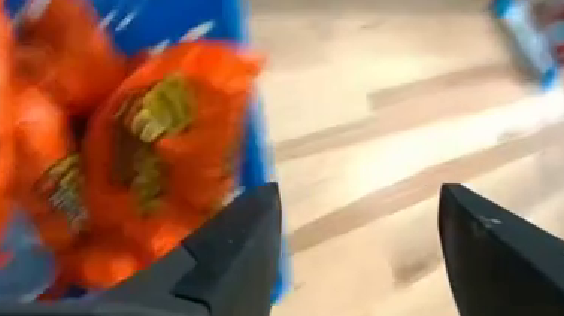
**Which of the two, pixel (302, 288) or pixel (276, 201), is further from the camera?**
Pixel (302, 288)

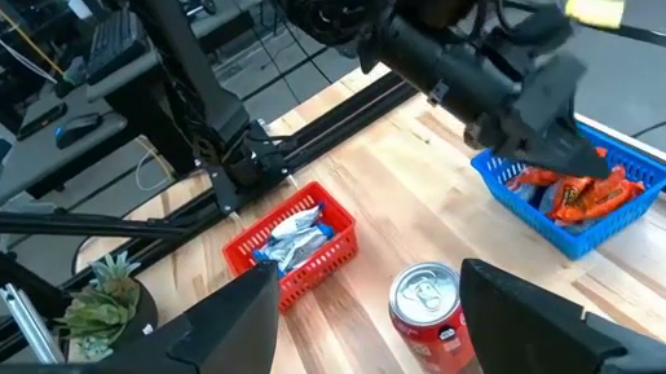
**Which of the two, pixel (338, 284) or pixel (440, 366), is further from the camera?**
Pixel (338, 284)

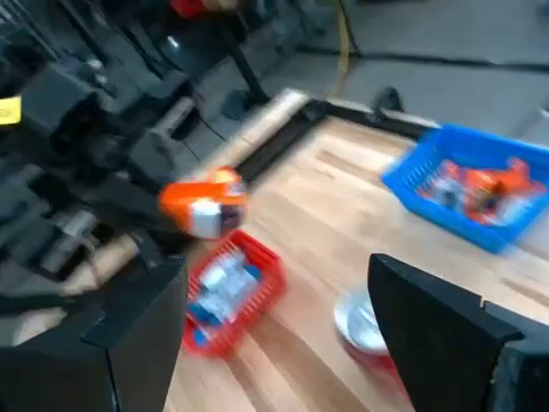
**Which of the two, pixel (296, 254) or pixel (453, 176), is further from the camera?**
Pixel (296, 254)

